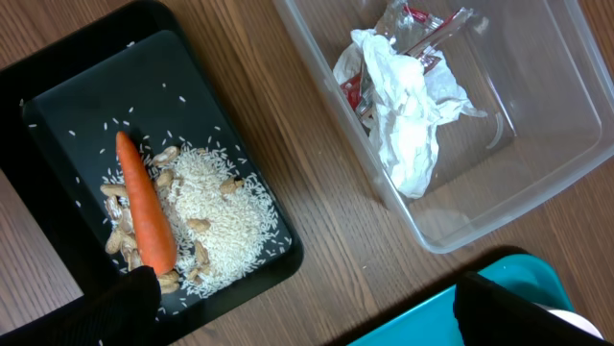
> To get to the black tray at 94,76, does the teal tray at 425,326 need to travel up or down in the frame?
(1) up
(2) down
(1)
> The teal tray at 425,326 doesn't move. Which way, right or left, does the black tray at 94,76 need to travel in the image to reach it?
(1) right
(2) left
(1)
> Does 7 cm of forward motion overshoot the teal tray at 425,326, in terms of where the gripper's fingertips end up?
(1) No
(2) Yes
(1)
